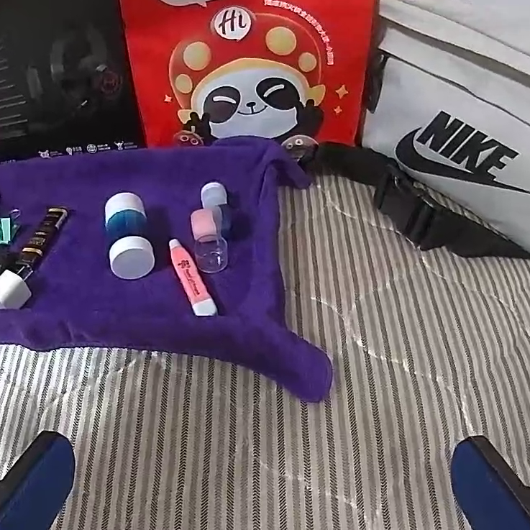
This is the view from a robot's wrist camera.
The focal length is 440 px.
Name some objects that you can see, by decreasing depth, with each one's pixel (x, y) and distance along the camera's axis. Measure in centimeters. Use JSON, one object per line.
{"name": "small clear bottle", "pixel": [210, 248], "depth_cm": 36.5}
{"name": "pink tube", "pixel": [196, 292], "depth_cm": 33.1}

